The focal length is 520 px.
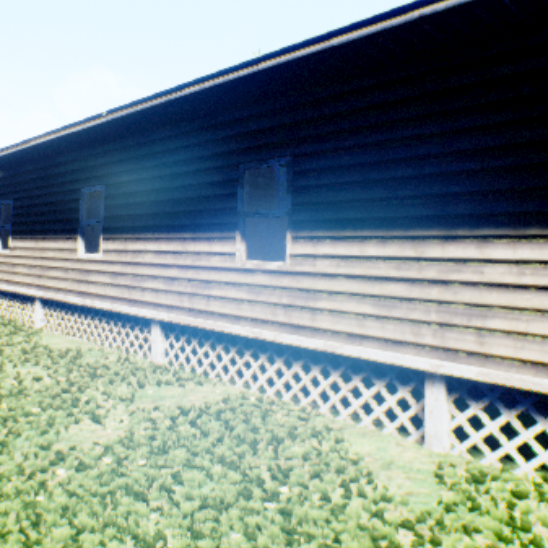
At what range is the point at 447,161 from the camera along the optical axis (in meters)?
6.03

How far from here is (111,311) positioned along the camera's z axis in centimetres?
1042

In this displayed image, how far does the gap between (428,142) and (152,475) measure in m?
4.56

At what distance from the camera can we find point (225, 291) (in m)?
8.22

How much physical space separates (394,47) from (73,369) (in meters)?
6.70

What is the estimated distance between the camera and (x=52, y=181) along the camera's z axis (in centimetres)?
1218

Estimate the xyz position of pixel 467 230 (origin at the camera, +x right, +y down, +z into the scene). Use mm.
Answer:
(1974, -505, 5919)

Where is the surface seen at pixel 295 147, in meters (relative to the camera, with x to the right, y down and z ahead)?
(0.26, -1.81, 7.35)

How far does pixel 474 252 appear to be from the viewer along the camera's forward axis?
588 centimetres

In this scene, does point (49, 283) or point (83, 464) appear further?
point (49, 283)

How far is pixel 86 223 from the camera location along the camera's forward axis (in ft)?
36.4

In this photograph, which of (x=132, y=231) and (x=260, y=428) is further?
(x=132, y=231)

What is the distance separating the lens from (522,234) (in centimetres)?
560

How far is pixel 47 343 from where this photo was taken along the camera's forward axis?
10626mm

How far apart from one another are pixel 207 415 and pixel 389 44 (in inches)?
188

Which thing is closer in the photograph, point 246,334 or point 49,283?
point 246,334

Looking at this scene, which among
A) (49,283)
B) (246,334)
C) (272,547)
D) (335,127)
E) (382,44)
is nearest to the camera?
(272,547)

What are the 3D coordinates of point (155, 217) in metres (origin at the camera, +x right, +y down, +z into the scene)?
(-2.24, -1.08, 9.41)

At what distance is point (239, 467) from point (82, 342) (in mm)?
7104

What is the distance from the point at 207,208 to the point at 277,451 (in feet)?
13.7

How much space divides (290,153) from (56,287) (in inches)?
290

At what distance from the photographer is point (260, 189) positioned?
1125cm

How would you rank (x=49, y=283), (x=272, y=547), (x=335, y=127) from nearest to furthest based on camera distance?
1. (x=272, y=547)
2. (x=335, y=127)
3. (x=49, y=283)
